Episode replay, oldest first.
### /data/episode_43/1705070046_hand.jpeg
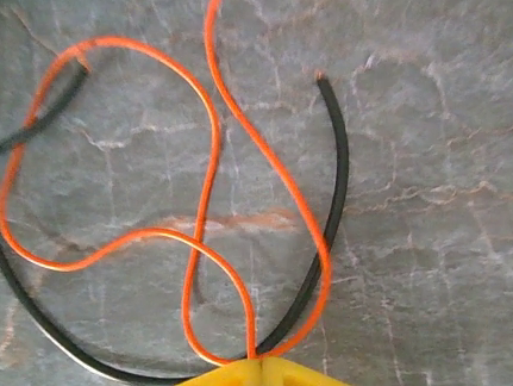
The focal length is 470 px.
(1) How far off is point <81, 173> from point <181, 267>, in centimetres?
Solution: 4 cm
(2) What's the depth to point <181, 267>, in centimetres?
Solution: 14 cm
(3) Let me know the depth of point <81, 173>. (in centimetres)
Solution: 14 cm
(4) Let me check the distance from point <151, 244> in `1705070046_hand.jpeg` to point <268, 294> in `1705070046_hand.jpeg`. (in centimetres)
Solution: 4 cm
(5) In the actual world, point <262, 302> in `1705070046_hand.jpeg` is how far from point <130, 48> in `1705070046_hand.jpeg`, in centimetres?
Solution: 9 cm
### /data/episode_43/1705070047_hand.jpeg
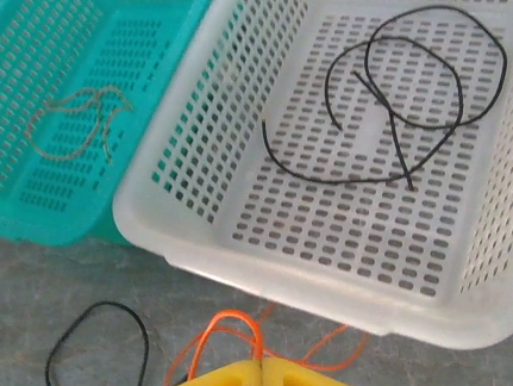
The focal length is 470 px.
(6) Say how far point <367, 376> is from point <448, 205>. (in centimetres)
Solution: 14 cm
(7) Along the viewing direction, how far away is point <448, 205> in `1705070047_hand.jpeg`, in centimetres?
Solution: 35 cm
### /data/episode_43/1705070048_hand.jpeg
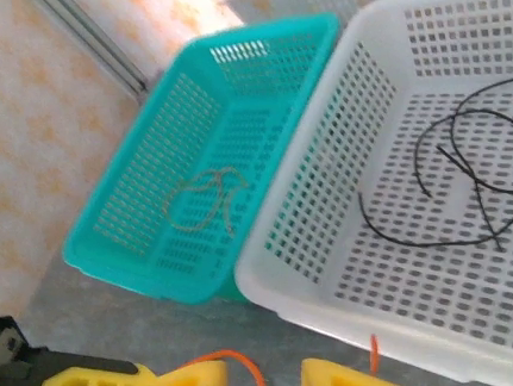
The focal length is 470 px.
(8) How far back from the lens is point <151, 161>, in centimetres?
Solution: 62 cm
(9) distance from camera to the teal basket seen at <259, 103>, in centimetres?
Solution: 67 cm
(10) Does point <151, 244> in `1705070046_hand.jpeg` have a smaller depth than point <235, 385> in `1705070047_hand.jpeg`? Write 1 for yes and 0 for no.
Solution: 0
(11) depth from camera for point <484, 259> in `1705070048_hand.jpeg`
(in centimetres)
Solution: 39 cm
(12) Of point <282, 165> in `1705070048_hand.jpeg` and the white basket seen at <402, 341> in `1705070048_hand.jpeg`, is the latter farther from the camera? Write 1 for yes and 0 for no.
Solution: 0
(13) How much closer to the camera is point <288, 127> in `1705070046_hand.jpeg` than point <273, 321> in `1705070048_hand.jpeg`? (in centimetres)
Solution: 34 cm
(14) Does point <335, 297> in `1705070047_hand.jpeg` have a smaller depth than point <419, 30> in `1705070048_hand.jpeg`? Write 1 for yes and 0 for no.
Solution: 1
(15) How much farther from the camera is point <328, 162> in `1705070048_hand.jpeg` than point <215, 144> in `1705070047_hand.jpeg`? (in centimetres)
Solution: 7 cm
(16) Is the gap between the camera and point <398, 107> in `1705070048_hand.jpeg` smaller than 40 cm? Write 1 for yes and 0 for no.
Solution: 0
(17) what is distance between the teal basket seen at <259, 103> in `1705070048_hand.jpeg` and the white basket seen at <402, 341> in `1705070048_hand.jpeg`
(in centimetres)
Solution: 44 cm
